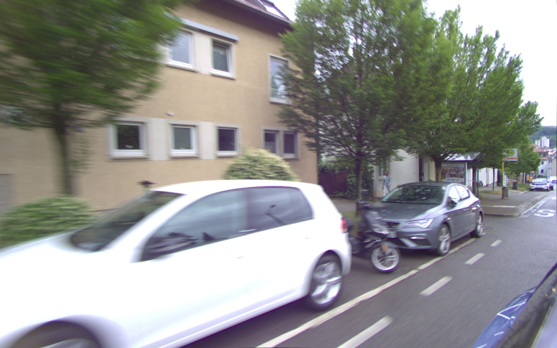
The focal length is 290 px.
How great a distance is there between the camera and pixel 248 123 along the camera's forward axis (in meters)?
10.7

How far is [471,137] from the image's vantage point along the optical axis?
12.2 meters

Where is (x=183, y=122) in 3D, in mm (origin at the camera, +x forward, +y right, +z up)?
(8941, -2834, 1444)

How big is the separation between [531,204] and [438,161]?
5005 millimetres

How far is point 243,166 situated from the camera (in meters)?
5.68

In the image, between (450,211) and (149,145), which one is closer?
(450,211)

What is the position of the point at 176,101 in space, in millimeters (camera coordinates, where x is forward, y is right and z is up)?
(8798, -3003, 2020)

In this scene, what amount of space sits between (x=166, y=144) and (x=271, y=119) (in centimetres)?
430

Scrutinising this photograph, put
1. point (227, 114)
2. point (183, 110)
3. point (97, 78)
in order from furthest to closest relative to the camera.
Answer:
point (227, 114) > point (183, 110) > point (97, 78)

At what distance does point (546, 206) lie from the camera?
1481 cm

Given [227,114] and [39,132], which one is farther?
[227,114]

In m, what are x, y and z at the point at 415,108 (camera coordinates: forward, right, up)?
(7.46, 3.65, 1.56)

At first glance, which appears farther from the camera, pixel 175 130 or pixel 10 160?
pixel 175 130

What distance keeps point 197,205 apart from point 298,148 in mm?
9022

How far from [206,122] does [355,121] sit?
15.6 ft

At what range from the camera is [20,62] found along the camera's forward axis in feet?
10.1

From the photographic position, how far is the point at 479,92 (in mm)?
11659

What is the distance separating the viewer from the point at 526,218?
1047 centimetres

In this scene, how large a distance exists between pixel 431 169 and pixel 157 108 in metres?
22.4

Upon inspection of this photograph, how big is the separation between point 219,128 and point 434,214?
8685mm

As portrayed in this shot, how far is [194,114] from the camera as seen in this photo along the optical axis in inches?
362

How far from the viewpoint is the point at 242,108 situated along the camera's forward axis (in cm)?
1046

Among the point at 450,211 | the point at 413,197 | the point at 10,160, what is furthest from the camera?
the point at 413,197
